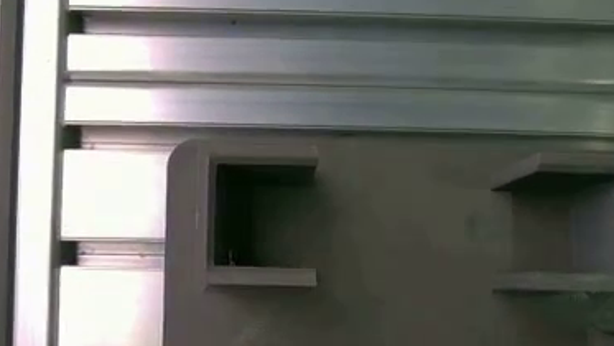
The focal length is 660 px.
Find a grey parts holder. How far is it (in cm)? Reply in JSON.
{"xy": [581, 208], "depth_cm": 20.8}
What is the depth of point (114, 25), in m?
0.229
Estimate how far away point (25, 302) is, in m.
0.223
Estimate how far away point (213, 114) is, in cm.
22.6
